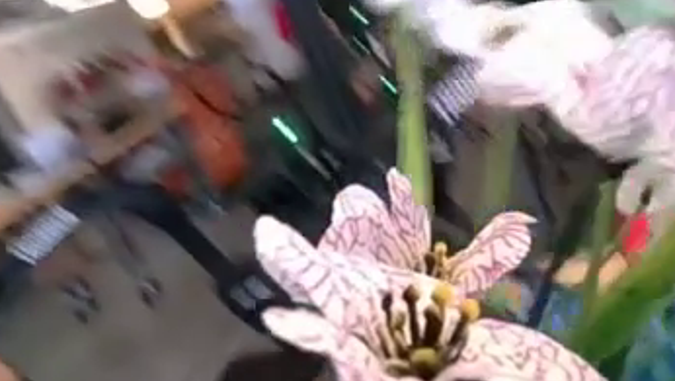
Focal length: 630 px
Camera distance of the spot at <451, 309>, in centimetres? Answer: Estimated at 9.1 centimetres.
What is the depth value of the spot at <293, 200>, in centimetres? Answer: The depth is 50.8 centimetres.
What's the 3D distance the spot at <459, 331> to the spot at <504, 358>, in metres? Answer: My estimate is 0.011 metres.
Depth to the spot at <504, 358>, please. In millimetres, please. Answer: That's 74 millimetres.
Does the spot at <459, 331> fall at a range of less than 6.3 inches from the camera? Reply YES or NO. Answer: YES
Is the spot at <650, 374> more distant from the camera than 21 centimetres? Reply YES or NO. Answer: YES
